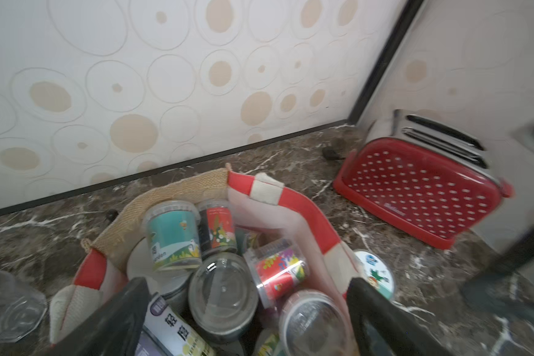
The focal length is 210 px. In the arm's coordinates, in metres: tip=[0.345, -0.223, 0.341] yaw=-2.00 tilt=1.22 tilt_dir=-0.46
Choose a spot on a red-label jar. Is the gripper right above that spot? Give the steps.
Red-label jar: at (218, 226)
Spot straight below the gripper: (235, 339)
Offset right in the picture ~ -0.028 m
Offset up in the picture ~ 0.111 m
Picture right, in the arm's axes = (cos(yaw), sin(yaw)) = (cos(-2.00), sin(-2.00)) = (-0.416, -0.909)
Picture up, in the arm's axes = (-sin(yaw), cos(yaw)) = (0.909, -0.416)
Move = offset right * picture right + offset up * picture up = -0.028 * (-0.416, -0.909) + 0.111 * (0.909, -0.416) = (0.113, -0.021) m
New position = tip + move = (0.345, -0.223) + (0.113, -0.021) = (0.458, -0.244) m
Distance to move = sqrt(0.113**2 + (-0.021)**2) = 0.115 m
Lined up (within 0.02 m)? 0.115 >= 0.02, so no
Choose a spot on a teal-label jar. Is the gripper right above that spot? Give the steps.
Teal-label jar: at (172, 237)
Spot straight below the gripper: (235, 339)
Offset right in the picture ~ -0.073 m
Offset up in the picture ~ 0.076 m
Picture right, in the arm's axes = (cos(yaw), sin(yaw)) = (cos(-2.00), sin(-2.00)) = (-0.416, -0.909)
Picture up, in the arm's axes = (-sin(yaw), cos(yaw)) = (0.909, -0.416)
Move = offset right * picture right + offset up * picture up = -0.073 * (-0.416, -0.909) + 0.076 * (0.909, -0.416) = (0.099, 0.035) m
New position = tip + move = (0.345, -0.223) + (0.099, 0.035) = (0.444, -0.188) m
Distance to move = sqrt(0.099**2 + 0.035**2) = 0.105 m
Lined up (within 0.02 m)? 0.105 >= 0.02, so no
